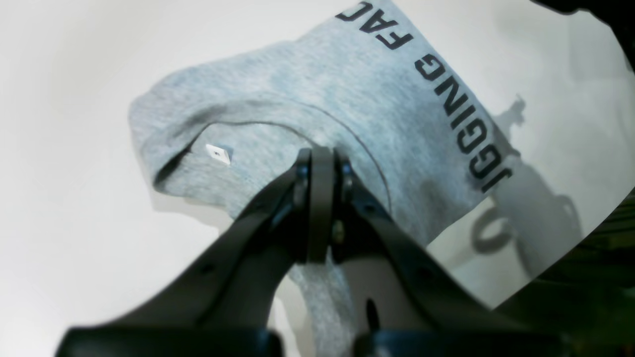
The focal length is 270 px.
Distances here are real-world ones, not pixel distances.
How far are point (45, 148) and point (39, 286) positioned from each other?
82 mm

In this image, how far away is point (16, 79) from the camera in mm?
168

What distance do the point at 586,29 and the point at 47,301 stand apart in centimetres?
64.8

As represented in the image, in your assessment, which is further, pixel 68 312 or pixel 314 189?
pixel 68 312

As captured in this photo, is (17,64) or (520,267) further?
(520,267)

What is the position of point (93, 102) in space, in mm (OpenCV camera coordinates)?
(-153, -53, 178)

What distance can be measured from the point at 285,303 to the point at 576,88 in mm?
426

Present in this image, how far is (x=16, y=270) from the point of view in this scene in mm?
146

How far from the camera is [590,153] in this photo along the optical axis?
30.6 cm

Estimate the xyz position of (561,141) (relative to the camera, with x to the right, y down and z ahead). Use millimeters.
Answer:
(267, -45, 298)

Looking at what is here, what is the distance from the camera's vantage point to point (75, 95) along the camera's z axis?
0.176m

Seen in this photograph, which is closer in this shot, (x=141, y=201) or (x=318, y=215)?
(x=318, y=215)

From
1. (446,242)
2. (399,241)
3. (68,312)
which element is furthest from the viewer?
(446,242)

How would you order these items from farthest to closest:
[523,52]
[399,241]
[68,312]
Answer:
[523,52], [68,312], [399,241]

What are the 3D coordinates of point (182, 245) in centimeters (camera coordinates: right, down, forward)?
(-9.0, 4.1, 17.3)

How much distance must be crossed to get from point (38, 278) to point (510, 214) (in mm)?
350

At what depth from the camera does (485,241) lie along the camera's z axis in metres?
0.234

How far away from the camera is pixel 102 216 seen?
6.46 inches

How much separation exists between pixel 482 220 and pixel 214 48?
26.8cm

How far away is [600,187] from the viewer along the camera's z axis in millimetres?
296

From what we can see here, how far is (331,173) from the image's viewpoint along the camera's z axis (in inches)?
3.85

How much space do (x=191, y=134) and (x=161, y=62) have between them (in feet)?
0.256

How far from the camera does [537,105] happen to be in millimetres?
303
